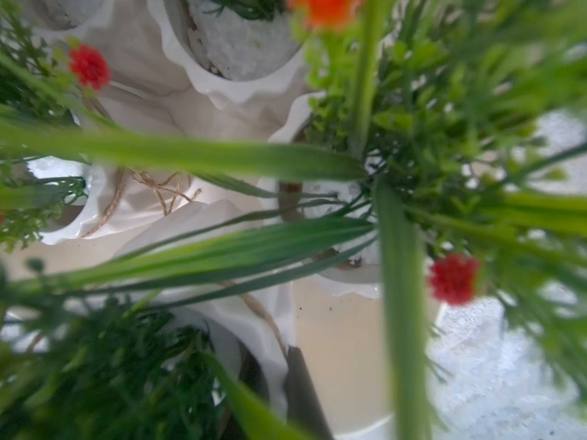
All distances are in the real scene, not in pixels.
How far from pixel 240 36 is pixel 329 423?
27.5 centimetres

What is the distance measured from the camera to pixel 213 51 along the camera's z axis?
151 mm

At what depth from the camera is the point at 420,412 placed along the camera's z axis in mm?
60

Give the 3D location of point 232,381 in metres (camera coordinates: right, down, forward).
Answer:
(-0.017, 0.042, 0.067)

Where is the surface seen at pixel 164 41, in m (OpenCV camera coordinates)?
(-0.064, -0.082, 0.119)

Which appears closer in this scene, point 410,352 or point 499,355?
point 410,352

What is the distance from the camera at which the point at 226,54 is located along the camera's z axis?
151mm

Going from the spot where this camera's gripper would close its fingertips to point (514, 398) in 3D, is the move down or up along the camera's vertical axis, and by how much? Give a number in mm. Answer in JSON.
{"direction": "down", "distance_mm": 65}

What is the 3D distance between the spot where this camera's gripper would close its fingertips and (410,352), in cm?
5.1

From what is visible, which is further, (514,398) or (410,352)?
(514,398)

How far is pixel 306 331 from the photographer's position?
0.184m

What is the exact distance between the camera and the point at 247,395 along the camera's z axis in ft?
0.207

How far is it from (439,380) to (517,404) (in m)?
0.056

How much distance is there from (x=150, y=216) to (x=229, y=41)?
0.388 ft

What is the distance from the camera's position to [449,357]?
0.586 ft

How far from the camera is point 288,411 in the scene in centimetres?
6.6

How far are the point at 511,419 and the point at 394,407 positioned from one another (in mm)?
199

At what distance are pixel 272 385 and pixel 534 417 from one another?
0.221 m

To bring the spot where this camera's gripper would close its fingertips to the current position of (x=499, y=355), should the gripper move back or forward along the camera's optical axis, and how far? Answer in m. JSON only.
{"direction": "forward", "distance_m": 0.080}

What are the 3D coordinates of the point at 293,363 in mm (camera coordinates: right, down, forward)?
(0, 44, 82)

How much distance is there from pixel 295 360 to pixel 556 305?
6.8 centimetres

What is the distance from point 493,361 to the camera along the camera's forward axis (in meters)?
0.176

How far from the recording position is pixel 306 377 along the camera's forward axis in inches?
2.99
